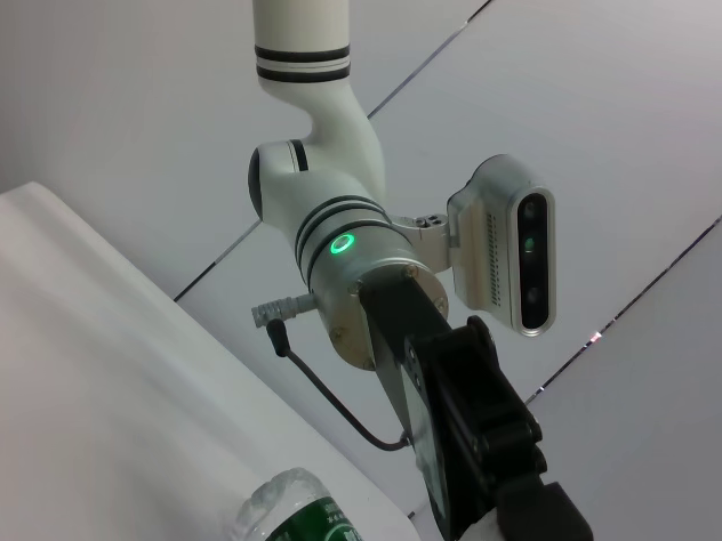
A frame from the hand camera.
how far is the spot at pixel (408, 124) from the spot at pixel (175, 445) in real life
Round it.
Straight line: 0.48m.
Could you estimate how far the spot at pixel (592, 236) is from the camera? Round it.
0.87m.
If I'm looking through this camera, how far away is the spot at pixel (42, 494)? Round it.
The spot at pixel (42, 494) sits about 0.31m away.
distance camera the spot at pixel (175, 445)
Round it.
It's roughly 0.47m from the lens.
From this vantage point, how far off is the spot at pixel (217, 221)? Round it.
Depth: 0.80m.
